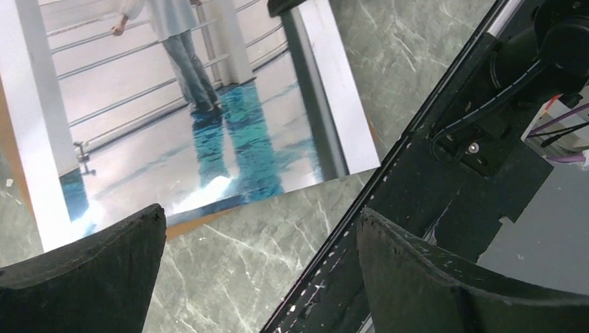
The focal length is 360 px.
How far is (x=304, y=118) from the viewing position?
0.315 m

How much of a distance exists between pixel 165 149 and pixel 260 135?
84 mm

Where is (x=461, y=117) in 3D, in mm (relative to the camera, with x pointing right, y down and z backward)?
(152, -45, -335)

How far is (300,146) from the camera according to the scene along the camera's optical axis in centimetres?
31.4

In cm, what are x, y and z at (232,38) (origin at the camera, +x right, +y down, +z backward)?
(-5.6, -11.4, -31.8)

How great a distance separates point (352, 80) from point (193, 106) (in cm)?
14.1

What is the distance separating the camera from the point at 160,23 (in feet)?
1.035

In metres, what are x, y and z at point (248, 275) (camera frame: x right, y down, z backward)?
(-0.041, 0.096, -0.313)

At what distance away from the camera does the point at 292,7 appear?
0.304 m

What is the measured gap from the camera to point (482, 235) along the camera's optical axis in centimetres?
33.2

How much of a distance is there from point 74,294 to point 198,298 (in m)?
0.247

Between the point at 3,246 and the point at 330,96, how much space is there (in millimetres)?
312

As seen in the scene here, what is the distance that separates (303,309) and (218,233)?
0.101m

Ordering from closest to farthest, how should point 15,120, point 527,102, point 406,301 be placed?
point 406,301, point 15,120, point 527,102

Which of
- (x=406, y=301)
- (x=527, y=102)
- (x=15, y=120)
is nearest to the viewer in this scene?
(x=406, y=301)

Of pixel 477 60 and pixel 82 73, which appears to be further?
pixel 477 60

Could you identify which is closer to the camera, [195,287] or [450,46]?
[195,287]

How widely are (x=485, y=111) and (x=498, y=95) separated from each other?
16mm

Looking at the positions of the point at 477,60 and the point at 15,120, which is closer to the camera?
the point at 15,120

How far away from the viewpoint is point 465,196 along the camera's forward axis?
0.333 m

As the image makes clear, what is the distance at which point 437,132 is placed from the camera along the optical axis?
1.096 feet

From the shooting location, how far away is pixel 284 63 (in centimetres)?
31.6

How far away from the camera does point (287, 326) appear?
31.2 centimetres
